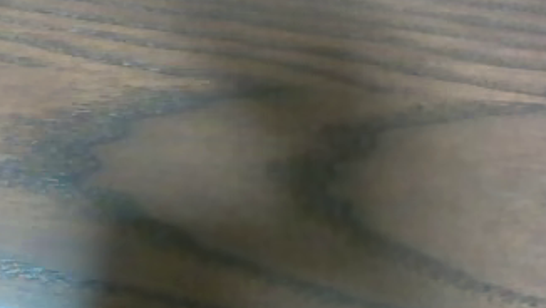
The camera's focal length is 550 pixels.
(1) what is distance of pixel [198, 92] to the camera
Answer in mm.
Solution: About 197 mm.
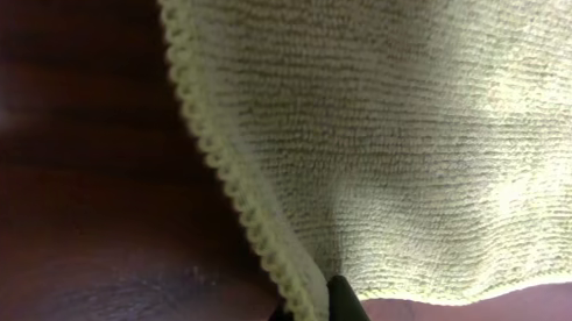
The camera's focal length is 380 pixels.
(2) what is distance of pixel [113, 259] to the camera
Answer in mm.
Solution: About 74 mm.
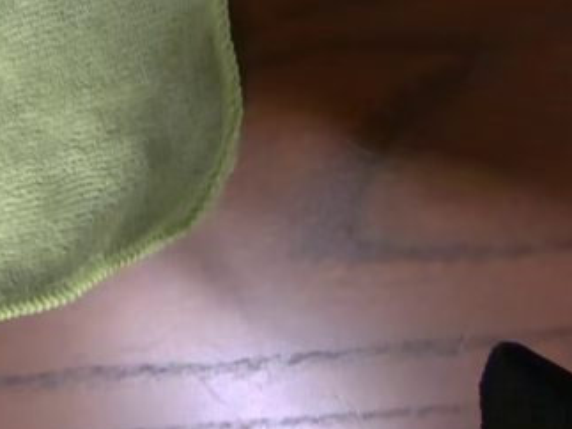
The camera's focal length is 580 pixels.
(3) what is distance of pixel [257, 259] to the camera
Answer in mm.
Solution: About 155 mm.
